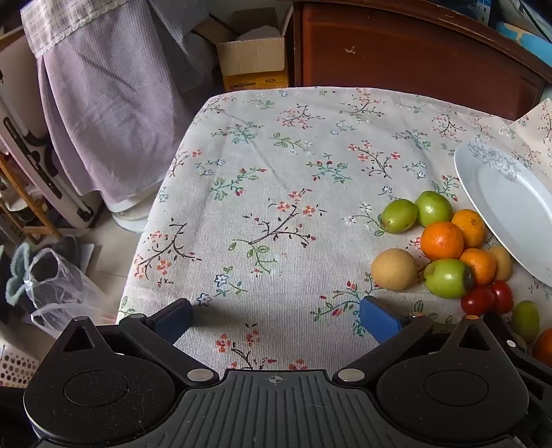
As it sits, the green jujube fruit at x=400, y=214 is 2.0 centimetres tall.
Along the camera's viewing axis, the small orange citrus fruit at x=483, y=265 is 13.5 centimetres out.
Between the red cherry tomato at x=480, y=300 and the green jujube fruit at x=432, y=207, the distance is 7.9 centimetres.
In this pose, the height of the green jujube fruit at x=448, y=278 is 3.1 centimetres.
